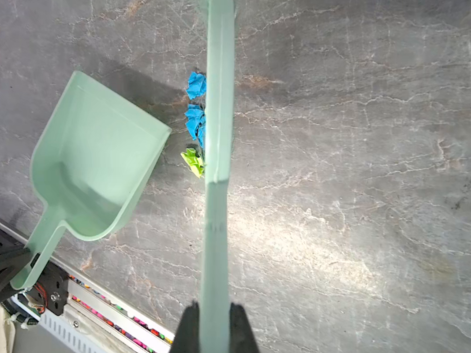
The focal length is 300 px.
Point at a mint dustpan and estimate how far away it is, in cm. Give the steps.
Position in the image: (99, 148)
Endpoints: (28, 288), (124, 99)
Size in pixels = sqrt((124 - 28)**2 + (288 - 99)**2) = 212 px
Actual size ~ 20.3 cm
Distance = focal length * actual size / size in pixels = 300 * 20.3 / 212 = 28.7 cm
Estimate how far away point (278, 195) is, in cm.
28.5
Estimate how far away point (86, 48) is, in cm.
36.7
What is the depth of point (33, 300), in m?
0.480
